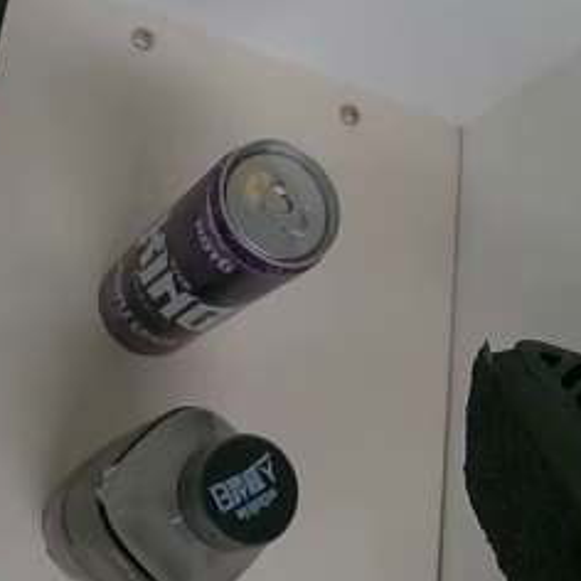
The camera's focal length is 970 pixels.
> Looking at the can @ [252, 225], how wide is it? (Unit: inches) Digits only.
2.1
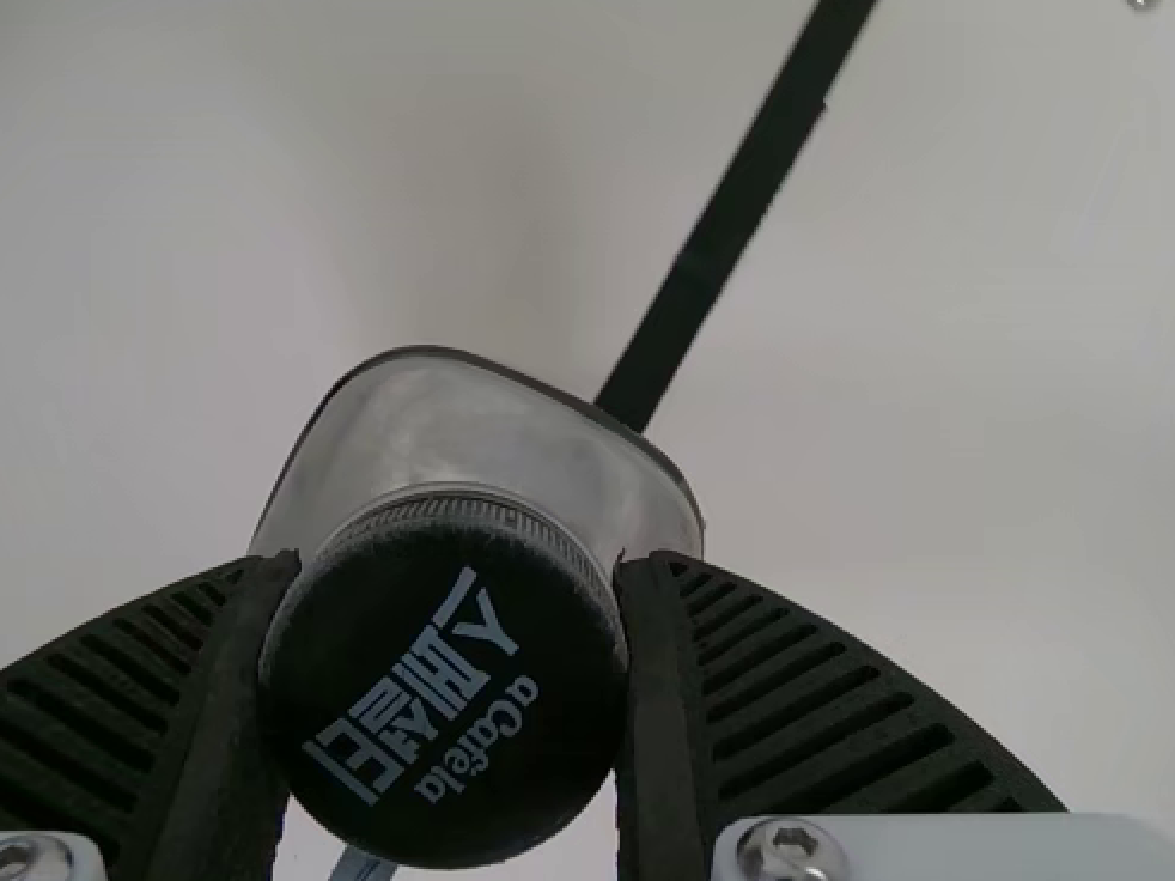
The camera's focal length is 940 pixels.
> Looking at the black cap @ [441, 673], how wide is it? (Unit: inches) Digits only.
1.5
